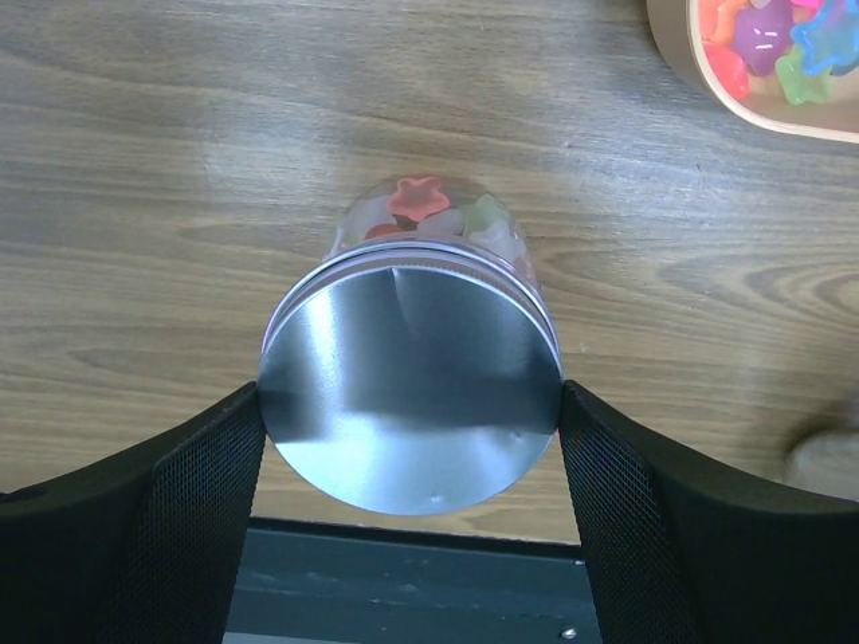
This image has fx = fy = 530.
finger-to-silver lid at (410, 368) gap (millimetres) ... 20
